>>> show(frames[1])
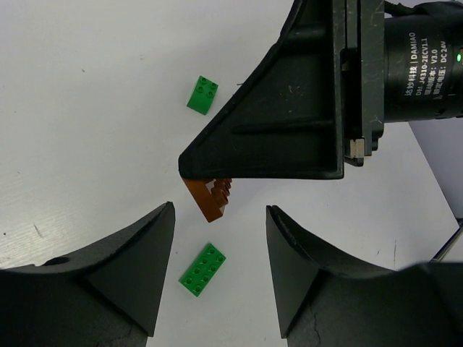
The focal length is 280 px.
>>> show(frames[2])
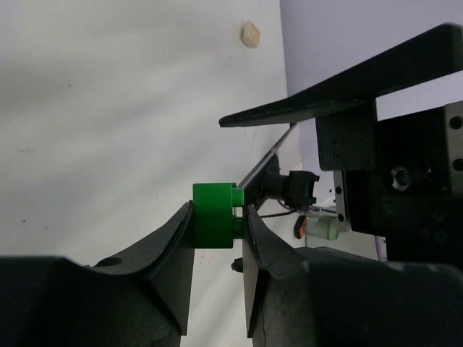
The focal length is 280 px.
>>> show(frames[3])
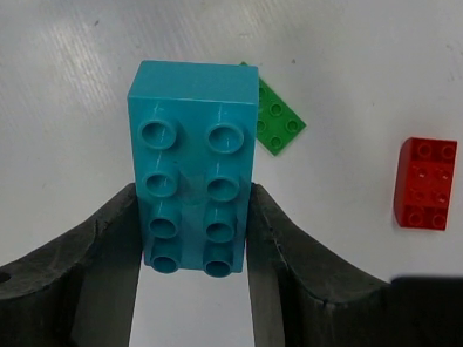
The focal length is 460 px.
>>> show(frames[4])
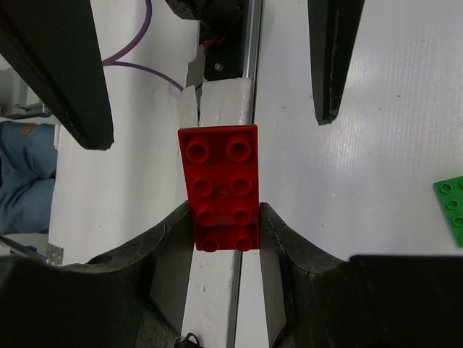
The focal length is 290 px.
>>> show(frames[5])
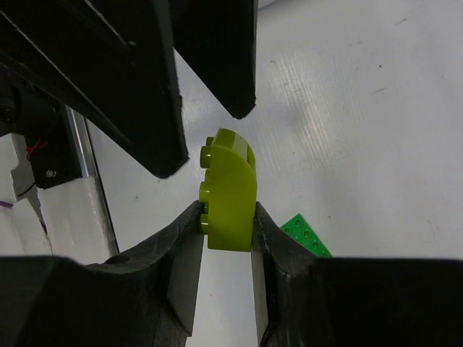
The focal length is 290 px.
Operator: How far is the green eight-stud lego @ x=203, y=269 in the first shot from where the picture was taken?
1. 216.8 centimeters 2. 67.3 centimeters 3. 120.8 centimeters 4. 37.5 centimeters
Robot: 4
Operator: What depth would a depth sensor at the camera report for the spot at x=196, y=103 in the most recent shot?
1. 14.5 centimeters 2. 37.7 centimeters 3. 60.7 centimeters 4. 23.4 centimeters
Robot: 2
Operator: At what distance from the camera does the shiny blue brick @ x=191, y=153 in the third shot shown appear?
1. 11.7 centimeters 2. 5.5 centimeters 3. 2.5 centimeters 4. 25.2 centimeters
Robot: 1
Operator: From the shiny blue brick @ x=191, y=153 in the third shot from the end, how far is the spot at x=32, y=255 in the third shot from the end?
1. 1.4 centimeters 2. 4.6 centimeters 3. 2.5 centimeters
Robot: 2
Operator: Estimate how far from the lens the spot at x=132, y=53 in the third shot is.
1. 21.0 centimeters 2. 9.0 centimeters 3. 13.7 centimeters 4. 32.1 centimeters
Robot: 4
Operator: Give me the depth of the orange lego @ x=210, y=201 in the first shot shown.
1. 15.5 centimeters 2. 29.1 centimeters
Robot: 1
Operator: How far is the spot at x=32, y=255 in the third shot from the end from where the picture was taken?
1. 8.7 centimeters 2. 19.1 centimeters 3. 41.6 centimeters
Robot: 1
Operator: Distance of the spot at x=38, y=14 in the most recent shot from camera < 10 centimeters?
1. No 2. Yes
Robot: 2
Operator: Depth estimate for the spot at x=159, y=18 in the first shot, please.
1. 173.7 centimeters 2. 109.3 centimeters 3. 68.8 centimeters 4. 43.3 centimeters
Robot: 4
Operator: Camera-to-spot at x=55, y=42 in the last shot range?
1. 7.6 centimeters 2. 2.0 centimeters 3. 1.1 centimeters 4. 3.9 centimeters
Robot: 1
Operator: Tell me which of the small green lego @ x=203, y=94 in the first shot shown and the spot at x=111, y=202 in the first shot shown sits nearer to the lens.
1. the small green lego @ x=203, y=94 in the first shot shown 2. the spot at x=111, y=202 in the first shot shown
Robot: 2
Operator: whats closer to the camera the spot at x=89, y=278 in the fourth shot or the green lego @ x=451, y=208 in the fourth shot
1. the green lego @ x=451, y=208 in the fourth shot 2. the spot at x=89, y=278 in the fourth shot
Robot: 2
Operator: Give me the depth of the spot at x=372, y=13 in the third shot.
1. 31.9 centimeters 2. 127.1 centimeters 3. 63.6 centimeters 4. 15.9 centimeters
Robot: 1
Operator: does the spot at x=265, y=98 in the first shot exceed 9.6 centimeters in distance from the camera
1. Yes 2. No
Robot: 1
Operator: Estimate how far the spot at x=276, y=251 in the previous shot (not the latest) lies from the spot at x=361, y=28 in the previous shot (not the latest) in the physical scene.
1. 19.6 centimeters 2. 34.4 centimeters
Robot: 2
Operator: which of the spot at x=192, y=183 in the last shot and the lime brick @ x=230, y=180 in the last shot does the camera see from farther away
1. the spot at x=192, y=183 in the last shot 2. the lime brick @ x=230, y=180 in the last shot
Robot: 1
